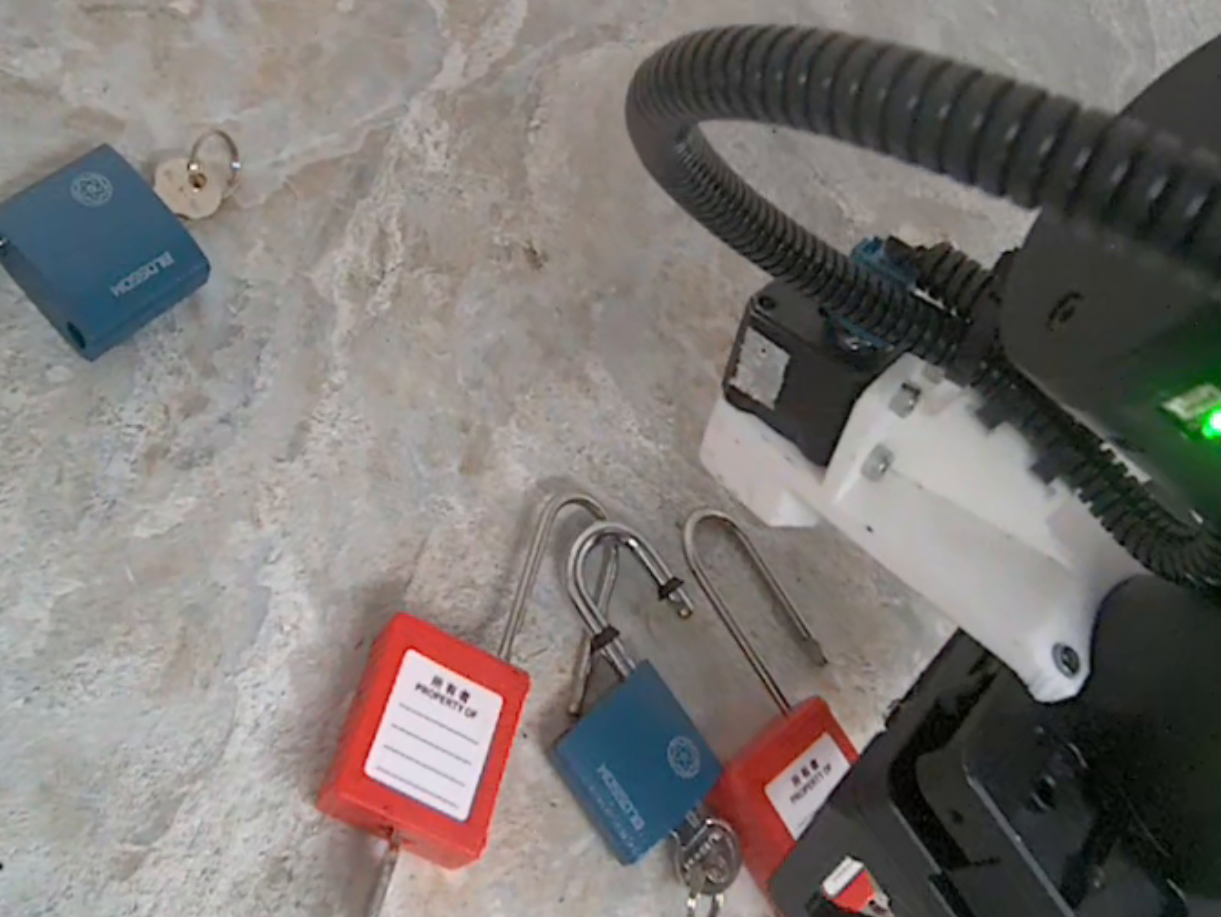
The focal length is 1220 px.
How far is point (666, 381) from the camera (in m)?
0.390
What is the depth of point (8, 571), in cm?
29.3
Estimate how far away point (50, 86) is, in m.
0.348
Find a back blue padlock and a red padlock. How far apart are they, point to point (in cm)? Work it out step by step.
Back blue padlock: pixel (631, 752), depth ≈ 31.9 cm
Red padlock: pixel (777, 783), depth ≈ 32.5 cm
Gap in the image plane ≈ 4.1 cm
Depth gap = 32.5 - 31.9 = 0.6 cm
Distance = √(gap in the image plane² + depth gap²) = √(4.1² + 0.6²) = 4.1 cm
